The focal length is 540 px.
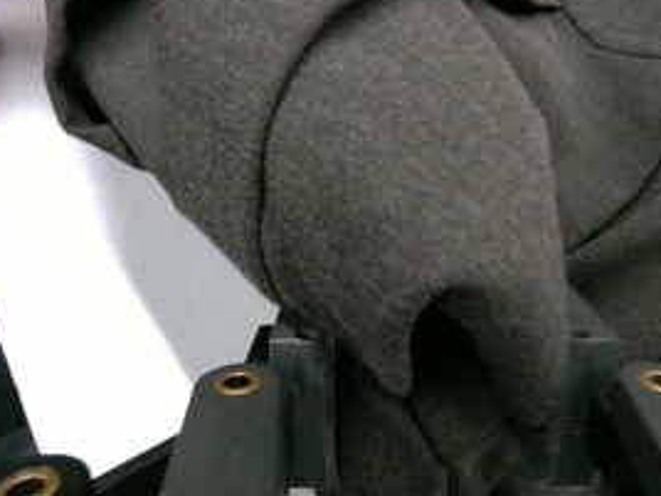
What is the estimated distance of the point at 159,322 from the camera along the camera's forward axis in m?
0.152

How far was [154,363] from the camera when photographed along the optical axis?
14.6cm

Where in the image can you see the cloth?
(467,149)

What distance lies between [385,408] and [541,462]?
2.5cm

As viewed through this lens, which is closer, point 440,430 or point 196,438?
point 196,438

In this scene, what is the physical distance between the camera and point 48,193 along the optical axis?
0.576 feet

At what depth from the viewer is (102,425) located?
0.448 ft

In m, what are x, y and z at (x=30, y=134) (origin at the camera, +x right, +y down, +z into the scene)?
(-0.101, -0.038, 0.190)

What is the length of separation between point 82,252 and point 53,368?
0.036 metres

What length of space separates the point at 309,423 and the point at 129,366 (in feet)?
0.272

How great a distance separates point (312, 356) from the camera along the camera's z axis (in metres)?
0.077

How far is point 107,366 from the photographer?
0.476 ft

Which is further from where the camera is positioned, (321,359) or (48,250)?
(48,250)

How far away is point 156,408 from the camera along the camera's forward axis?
139mm

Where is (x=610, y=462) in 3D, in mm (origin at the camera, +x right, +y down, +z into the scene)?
(37, 29, 68)

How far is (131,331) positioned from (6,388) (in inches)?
6.40

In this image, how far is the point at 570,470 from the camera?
0.250 feet

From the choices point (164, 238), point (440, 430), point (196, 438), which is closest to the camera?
point (196, 438)
